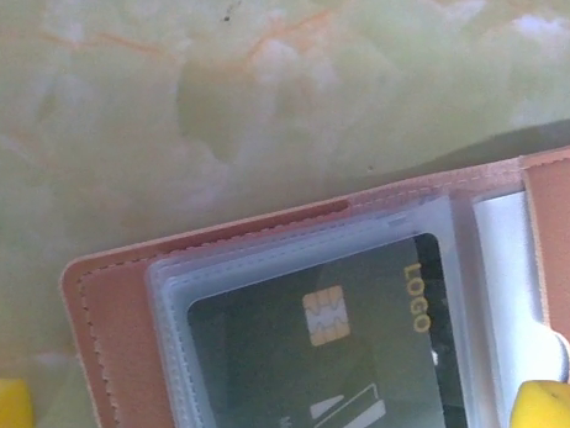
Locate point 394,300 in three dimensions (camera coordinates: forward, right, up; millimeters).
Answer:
(105, 23, -19)

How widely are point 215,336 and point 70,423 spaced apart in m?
0.03

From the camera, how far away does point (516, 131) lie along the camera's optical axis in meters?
0.12

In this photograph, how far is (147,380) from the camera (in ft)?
0.32

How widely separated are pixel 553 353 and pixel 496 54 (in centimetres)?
7.6

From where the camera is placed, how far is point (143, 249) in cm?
9.6

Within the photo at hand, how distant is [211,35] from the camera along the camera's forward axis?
9.7cm

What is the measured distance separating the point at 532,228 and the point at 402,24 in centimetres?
5.8

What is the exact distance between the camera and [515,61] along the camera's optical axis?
11.9 centimetres

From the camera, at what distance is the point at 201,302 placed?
0.311 ft

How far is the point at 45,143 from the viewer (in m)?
0.09

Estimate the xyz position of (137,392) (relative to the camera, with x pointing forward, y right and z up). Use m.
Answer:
(0.098, -0.030, -0.037)

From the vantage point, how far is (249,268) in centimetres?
9.7

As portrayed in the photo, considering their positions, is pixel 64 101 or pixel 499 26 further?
pixel 499 26

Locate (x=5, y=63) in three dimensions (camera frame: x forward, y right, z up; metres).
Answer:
(0.086, -0.051, 0.027)

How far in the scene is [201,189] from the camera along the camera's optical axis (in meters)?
0.10

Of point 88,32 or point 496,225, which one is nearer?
point 88,32

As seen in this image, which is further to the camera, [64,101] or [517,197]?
[517,197]

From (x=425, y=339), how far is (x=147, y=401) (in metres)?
0.06

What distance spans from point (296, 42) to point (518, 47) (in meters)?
0.06

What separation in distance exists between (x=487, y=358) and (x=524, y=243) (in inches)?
1.16
